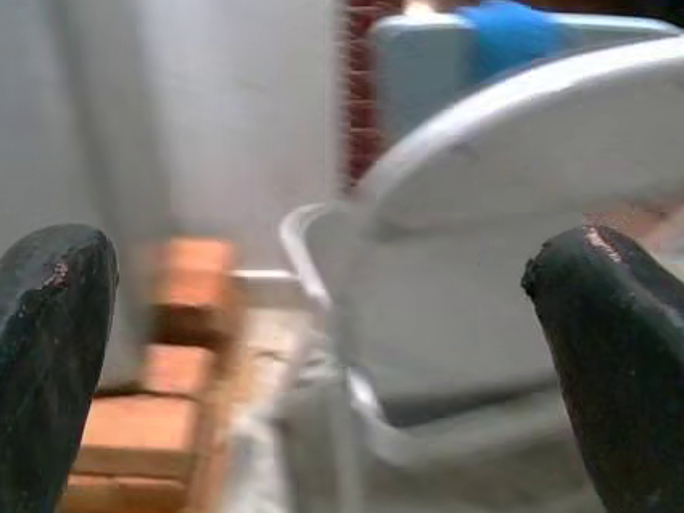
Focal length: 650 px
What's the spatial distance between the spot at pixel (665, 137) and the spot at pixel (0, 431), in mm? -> My estimate is 430 millimeters.
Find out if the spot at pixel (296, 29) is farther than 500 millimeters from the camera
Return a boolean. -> True
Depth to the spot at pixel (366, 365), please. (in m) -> It's roughly 0.573 meters from the lens.
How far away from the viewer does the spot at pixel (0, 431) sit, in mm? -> Maybe 61 millimeters.
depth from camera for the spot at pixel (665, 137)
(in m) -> The spot at pixel (665, 137) sits about 0.414 meters away.
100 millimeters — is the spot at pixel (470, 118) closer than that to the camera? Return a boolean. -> False
